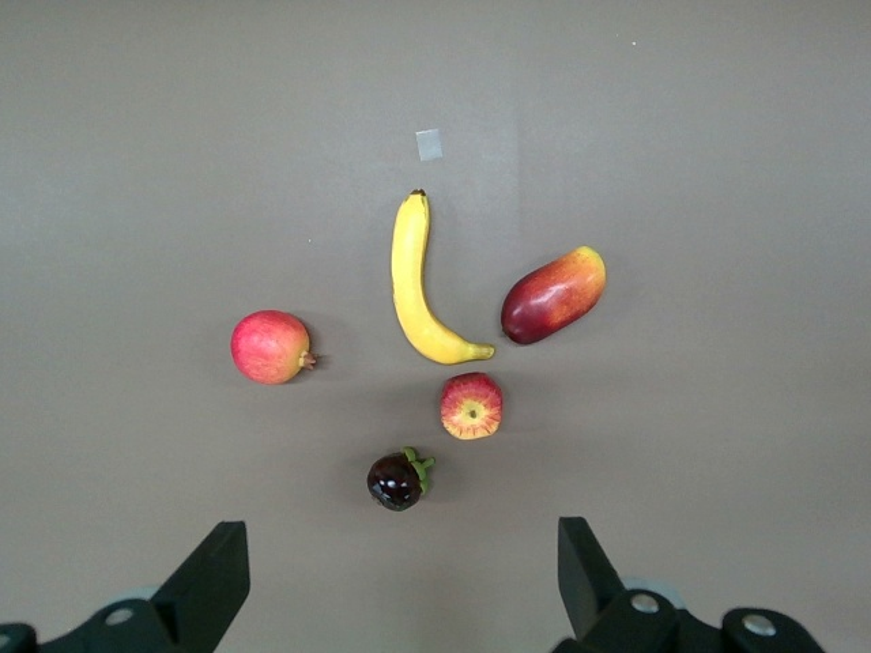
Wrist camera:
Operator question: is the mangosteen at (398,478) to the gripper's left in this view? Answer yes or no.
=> yes
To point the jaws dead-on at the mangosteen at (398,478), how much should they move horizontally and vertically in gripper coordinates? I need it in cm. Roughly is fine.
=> The gripper should go 3 cm left and 12 cm down.
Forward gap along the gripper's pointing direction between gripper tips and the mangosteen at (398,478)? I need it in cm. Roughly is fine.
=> Something like 37 cm.
